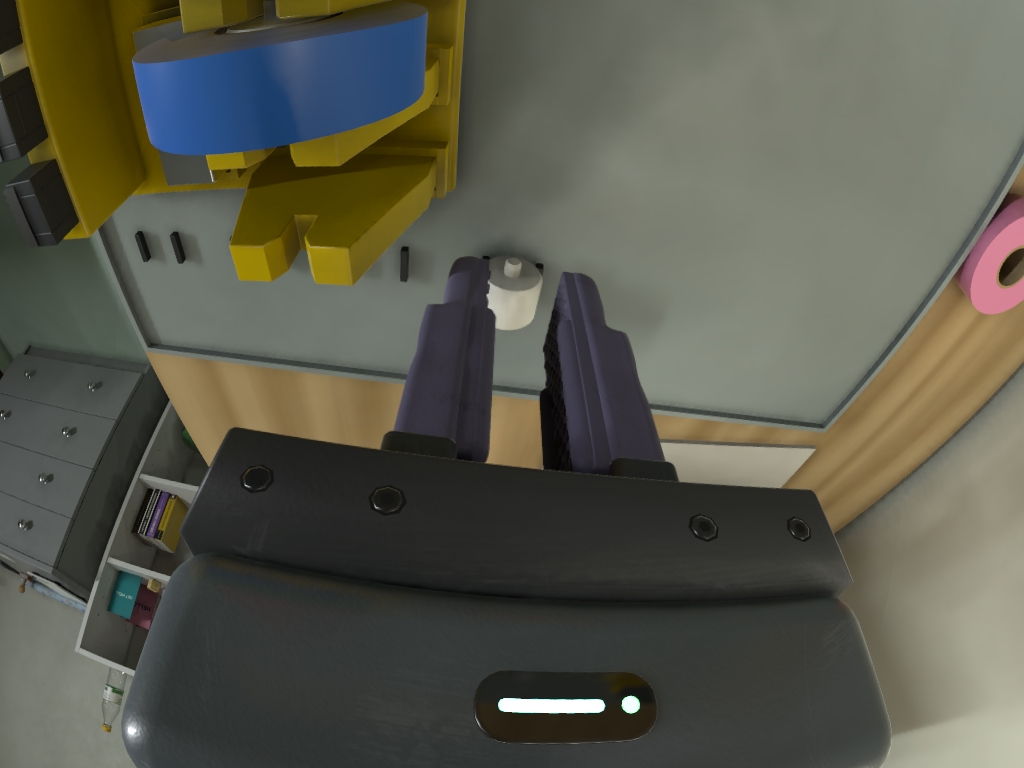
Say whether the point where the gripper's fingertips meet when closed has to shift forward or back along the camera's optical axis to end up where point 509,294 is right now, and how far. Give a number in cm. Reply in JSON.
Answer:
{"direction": "forward", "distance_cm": 3.2}

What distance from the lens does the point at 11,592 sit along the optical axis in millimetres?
1193

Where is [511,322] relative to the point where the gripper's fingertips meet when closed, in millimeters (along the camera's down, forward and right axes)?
(0, 43, -2)

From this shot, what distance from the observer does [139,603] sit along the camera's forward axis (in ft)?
4.14

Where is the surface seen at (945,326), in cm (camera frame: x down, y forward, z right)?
(-3.4, 22.0, 25.6)

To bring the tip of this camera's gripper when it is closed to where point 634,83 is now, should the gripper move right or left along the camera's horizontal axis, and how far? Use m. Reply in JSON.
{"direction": "right", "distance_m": 0.038}

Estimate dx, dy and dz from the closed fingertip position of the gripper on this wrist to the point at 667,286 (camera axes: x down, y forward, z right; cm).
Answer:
(-1.8, 5.6, 6.5)

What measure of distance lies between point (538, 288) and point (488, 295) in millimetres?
19

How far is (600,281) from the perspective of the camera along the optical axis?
0.680ft

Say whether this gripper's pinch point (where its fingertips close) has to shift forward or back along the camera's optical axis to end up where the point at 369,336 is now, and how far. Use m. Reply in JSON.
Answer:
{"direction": "forward", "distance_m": 0.084}

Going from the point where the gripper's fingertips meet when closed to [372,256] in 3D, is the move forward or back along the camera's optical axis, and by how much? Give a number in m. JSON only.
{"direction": "back", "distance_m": 0.023}

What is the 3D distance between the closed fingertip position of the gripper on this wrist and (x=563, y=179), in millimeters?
57

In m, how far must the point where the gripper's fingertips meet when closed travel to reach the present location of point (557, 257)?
0.06

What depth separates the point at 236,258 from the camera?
0.12 metres

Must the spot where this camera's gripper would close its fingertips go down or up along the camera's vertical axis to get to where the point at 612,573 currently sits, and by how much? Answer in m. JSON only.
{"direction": "down", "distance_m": 0.047}

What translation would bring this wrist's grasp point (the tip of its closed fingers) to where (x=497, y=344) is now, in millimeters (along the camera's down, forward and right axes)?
(5, 86, -9)

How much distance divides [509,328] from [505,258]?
1.11 inches

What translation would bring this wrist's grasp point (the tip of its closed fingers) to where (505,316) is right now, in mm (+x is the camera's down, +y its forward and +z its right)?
(-2, 40, -4)

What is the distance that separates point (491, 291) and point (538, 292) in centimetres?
1.9

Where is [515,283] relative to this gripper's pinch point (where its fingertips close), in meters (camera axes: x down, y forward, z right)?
(-0.014, 0.035, -0.001)
